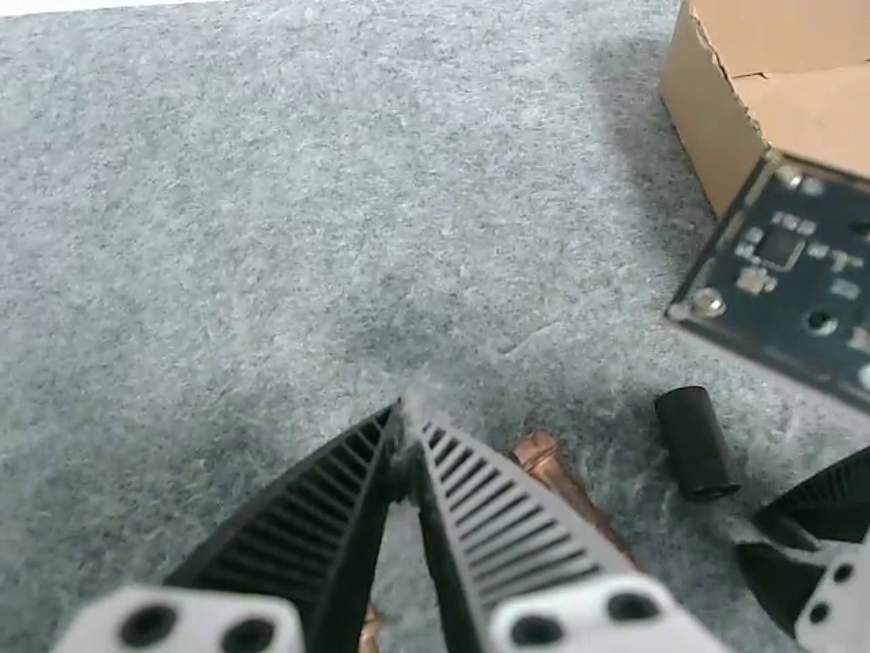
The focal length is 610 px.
* **breadth of the black sleeve @ column 696, row 440:** 18 mm.
* **approx. length of the black sleeve @ column 696, row 440:** 36 mm.
* **the copper bolt @ column 562, row 474–the black sleeve @ column 696, row 440 distance:** 45 mm.
